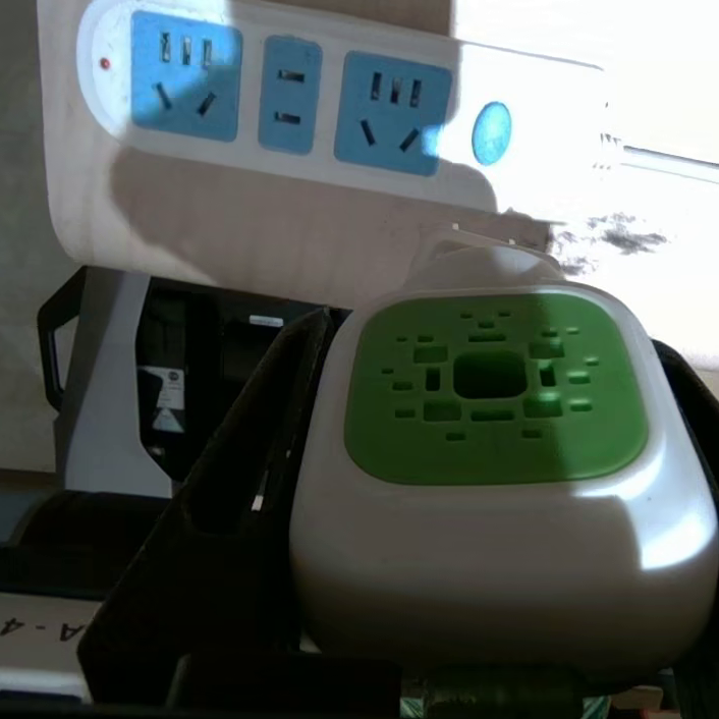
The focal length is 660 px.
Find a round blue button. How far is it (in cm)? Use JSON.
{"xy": [494, 118], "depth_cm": 21.0}
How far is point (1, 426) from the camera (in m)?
1.299
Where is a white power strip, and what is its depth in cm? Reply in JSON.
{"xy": [539, 181], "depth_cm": 22.0}
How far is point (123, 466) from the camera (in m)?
1.009
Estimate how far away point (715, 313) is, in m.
0.270
